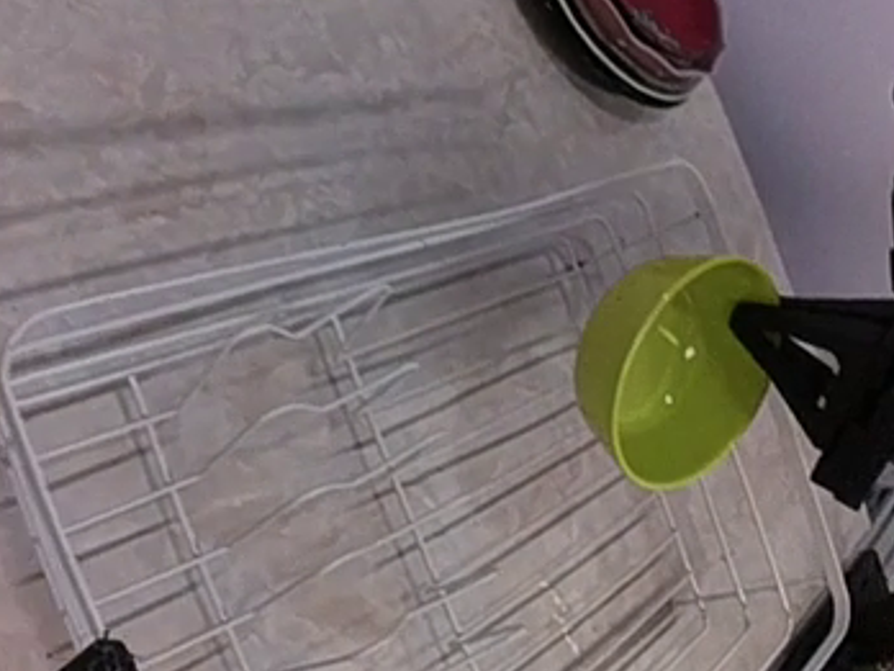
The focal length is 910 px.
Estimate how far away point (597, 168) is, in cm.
65.5
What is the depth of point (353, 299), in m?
0.464
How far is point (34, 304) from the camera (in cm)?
34.4
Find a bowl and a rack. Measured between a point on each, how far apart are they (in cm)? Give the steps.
Bowl: pixel (676, 368), depth ≈ 42.3 cm
Rack: pixel (373, 497), depth ≈ 43.4 cm
Gap across the image ≈ 16.0 cm
Depth gap = 43.4 − 42.3 = 1.1 cm
Straight-line distance = √(gap across the image² + depth gap²) = √(16.0² + 1.1²) = 16.0 cm
